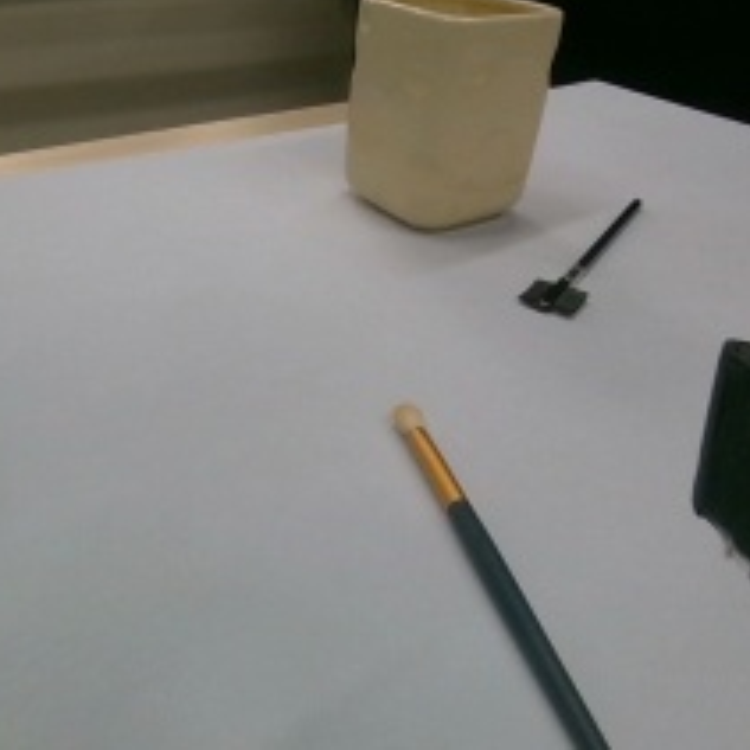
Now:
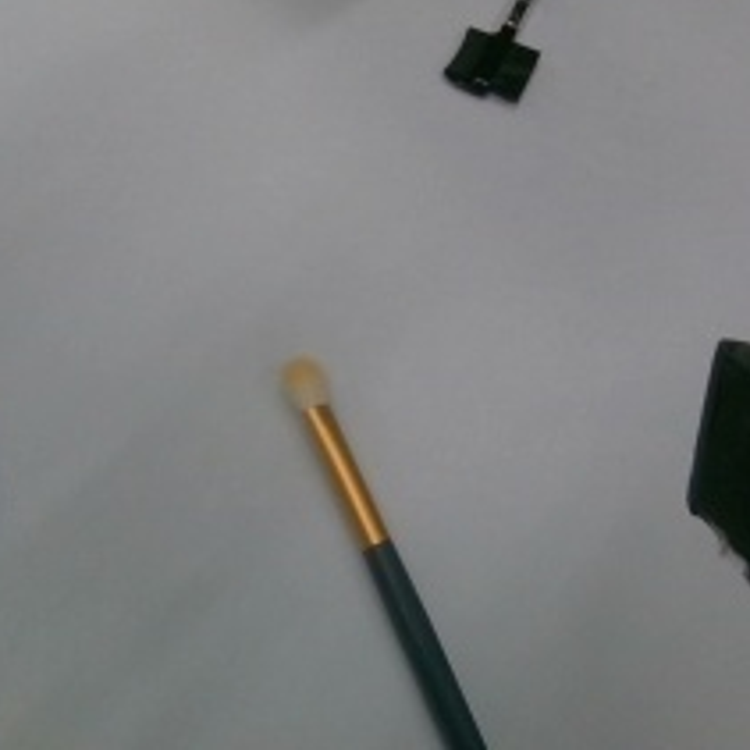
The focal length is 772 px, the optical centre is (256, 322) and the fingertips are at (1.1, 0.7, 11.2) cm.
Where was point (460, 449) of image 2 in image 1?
[527, 472]
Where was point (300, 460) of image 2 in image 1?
[399, 460]
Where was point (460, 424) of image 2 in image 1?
[527, 460]
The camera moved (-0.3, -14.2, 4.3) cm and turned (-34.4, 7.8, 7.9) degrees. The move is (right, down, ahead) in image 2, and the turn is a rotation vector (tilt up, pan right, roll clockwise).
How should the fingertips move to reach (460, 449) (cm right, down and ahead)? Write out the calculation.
Match in image 1: (527, 472)
Lens distortion: small
Without the rotation = (527, 472) rotated by (34.4, -7.8, -7.9) degrees = (413, -43)
Parallax in y = -43 - 449 = -492 px
Pixels from centre = -43 - 322 = -365 px
Depth = (focal length · move down - pixels from centre · move ahead) / parallax = (772 · (-14.2) - (-365) · 4.3) / (-492) = (-10962.4 - (-1569.5)) / (-492) = -9392.9 / (-492) = 19.1 cm
Right of the camera = (x - centre x) · depth / focal length = (460 - 256) · 19.1 / 772 = 5.0 cm
Down from the camera = (y - centre y) · depth / focal length = (449 - 322) · 19.1 / 772 = 3.1 cm
Offset = (right, down, depth) - fingertips = (5.0, 3.1, 19.1) - (1.1, 0.7, 11.2) = (3.9, 2.4, 7.9) cm
Would the fingertips close on that exact spot? no
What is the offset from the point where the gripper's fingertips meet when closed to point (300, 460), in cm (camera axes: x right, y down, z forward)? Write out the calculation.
Match in image 1: (399, 460)
Lens distortion: small
Without the rotation = (399, 460) rotated by (34.4, -7.8, -7.9) degrees = (281, -39)
Parallax in y = -39 - 460 = -499 px
Pixels from centre = -39 - 322 = -361 px
Depth = (focal length · move down - pixels from centre · move ahead) / parallax = (772 · (-14.2) - (-361) · 4.3) / (-499) = (-10962.4 - (-1552.3)) / (-499) = -9410.1 / (-499) = 18.9 cm
Right of the camera = (x - centre x) · depth / focal length = (300 - 256) · 18.9 / 772 = 1.1 cm
Down from the camera = (y - centre y) · depth / focal length = (460 - 322) · 18.9 / 772 = 3.4 cm
Offset = (right, down, depth) - fingertips = (1.1, 3.4, 18.9) - (1.1, 0.7, 11.2) = (0.0, 2.7, 7.7) cm
Would the fingertips close on that exact spot? no
